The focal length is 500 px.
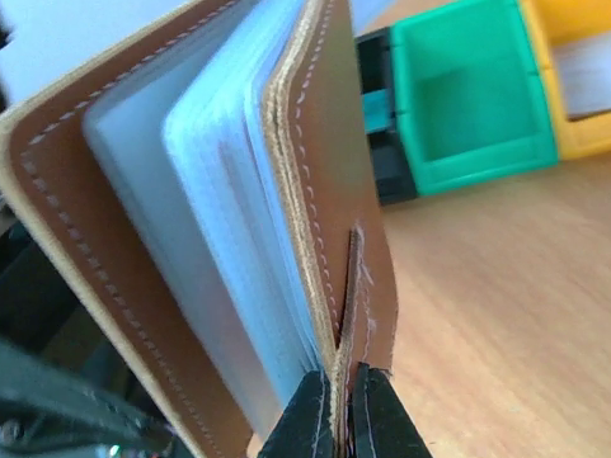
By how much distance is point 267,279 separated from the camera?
89 millimetres

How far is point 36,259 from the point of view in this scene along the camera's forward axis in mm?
187

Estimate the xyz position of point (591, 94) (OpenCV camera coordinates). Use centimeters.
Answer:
(25.0, -11.8, 41.5)

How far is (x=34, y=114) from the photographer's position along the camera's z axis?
0.254 feet

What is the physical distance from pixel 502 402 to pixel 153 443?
30.3cm

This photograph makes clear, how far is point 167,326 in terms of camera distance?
108 mm

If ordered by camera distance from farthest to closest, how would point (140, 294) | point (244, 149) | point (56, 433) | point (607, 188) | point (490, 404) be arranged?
point (607, 188) > point (490, 404) > point (56, 433) > point (140, 294) > point (244, 149)

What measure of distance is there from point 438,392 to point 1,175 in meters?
0.371

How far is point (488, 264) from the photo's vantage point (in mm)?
415

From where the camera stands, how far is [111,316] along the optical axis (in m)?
0.095

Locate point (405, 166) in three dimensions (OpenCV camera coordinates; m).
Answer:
(0.090, -0.055, 0.439)

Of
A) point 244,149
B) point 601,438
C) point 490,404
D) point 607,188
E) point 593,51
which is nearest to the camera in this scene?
point 244,149

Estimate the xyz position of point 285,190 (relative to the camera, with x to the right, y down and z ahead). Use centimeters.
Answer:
(-0.3, -0.6, 7.8)

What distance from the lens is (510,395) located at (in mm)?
360

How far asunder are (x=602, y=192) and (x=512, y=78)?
15.8 centimetres

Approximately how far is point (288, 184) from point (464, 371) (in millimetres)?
352

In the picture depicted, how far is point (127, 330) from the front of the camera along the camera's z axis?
0.324 feet

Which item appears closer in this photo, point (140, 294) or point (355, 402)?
point (355, 402)

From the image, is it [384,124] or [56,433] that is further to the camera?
[384,124]

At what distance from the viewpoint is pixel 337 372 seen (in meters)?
0.088

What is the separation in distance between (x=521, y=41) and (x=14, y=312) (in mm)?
414

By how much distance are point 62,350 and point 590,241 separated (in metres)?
0.371
